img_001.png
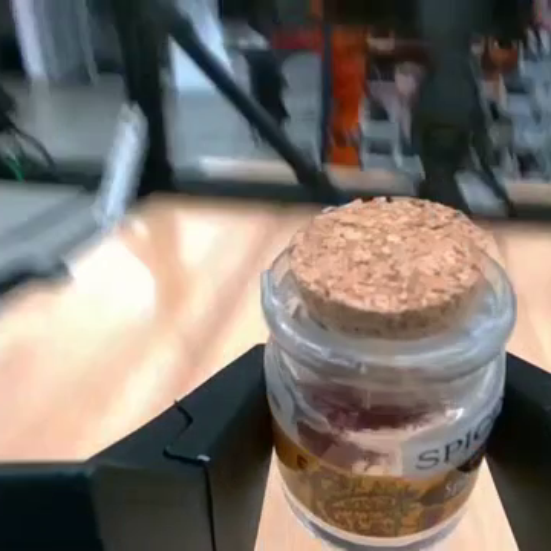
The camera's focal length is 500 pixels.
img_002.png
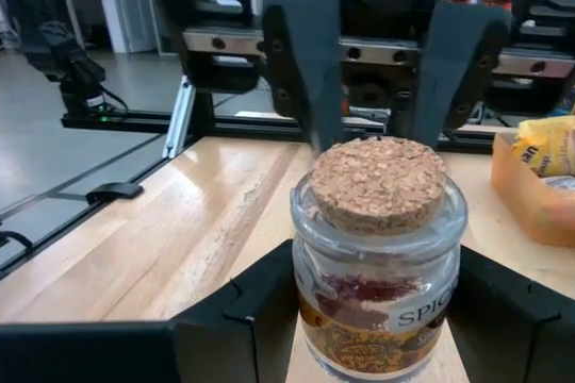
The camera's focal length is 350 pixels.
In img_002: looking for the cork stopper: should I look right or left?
Right
